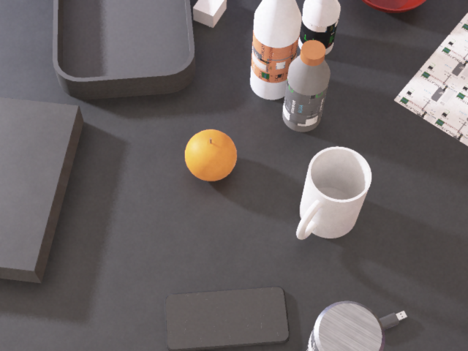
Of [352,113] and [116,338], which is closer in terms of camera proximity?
[116,338]

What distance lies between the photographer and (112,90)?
100.7 cm

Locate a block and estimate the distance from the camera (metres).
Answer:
(209, 11), 1.069 metres

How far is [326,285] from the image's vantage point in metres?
0.893

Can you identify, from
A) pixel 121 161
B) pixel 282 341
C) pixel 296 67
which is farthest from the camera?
pixel 121 161

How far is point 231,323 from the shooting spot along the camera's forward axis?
0.860m

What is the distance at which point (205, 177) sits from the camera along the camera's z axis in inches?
36.53

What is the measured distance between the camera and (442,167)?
0.978 m

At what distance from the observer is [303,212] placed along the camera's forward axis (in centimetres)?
91.4

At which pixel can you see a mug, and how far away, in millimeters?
(336,183), 942 millimeters

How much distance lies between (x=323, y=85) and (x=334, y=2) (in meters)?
0.145

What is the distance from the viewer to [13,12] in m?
1.095

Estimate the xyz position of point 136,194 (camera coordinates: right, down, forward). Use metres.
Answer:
(-0.128, 0.025, 0.949)

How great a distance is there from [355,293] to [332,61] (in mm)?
356

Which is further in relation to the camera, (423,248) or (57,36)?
(57,36)

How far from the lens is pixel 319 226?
901 millimetres

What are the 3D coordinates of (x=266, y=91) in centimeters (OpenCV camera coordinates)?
(4.5, -11.7, 101.1)

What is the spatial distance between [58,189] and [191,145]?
0.578 ft

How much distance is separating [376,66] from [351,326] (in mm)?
446
